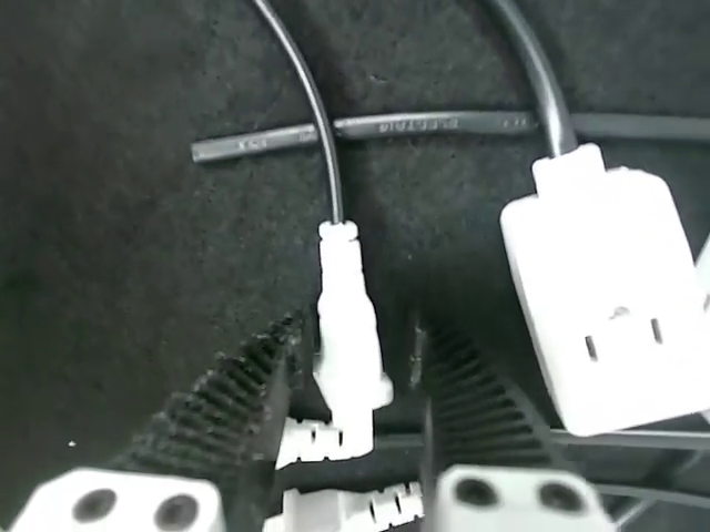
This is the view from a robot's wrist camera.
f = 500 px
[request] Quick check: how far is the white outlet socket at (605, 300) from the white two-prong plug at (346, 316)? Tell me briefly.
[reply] approx 2.1 in
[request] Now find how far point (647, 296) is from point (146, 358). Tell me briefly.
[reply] About 4.6 in apart.
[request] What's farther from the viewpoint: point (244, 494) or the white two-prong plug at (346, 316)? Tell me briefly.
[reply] The white two-prong plug at (346, 316), I'd say.
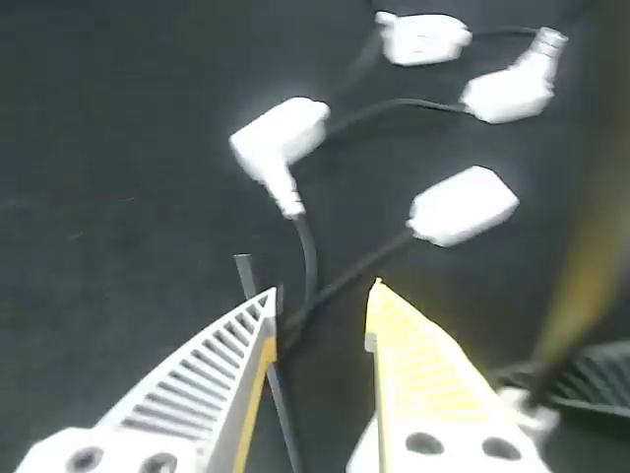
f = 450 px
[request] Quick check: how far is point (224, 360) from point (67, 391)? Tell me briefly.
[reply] approx 5.4 in
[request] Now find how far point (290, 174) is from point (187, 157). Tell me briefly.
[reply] About 2.6 in apart.
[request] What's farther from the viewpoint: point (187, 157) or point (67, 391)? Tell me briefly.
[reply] Point (187, 157), I'd say.
